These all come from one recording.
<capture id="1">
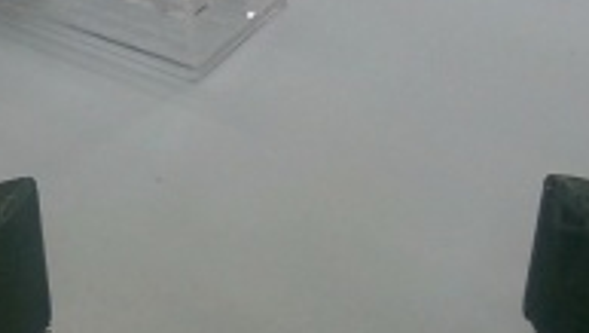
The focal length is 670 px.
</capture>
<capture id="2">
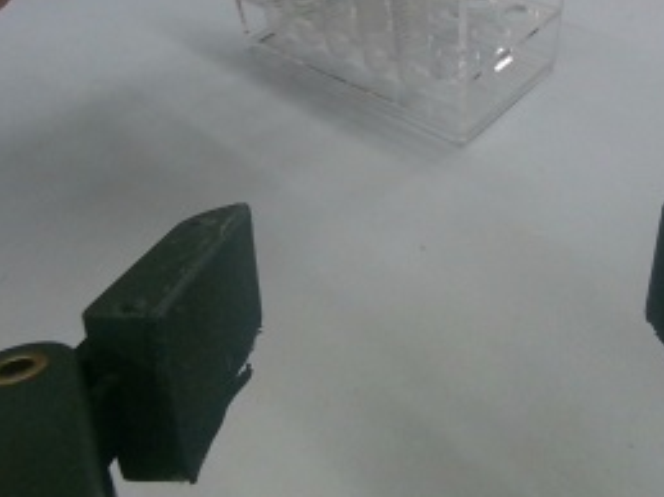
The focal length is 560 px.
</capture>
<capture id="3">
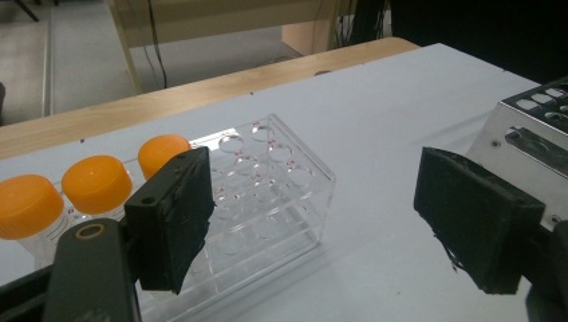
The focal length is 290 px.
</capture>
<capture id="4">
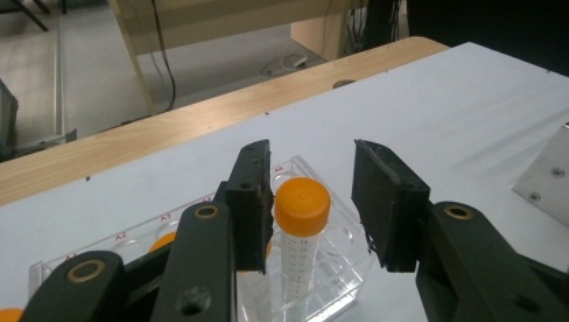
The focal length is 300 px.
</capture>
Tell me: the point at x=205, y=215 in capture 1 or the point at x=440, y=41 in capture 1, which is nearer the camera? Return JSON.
{"result": "point at x=205, y=215 in capture 1"}

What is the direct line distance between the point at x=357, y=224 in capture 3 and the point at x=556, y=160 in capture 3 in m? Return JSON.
{"result_m": 0.167}

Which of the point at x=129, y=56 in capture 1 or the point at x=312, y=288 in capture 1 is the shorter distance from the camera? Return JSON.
{"result": "point at x=312, y=288 in capture 1"}

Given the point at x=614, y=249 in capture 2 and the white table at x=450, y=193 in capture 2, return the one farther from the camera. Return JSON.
{"result": "white table at x=450, y=193 in capture 2"}

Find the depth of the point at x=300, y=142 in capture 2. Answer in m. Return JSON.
{"result_m": 0.265}

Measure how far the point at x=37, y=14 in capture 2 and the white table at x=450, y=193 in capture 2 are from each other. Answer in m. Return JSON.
{"result_m": 0.318}

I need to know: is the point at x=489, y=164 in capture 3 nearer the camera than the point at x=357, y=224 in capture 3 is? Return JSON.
{"result": false}

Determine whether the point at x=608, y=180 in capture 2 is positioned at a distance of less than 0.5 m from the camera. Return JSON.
{"result": true}

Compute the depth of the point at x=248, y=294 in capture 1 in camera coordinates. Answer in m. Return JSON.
{"result_m": 0.210}

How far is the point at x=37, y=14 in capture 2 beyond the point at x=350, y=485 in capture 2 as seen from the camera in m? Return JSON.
{"result_m": 0.234}

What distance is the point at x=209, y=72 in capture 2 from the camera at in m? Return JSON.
{"result_m": 0.317}

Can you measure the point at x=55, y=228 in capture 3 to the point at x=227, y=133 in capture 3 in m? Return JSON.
{"result_m": 0.121}

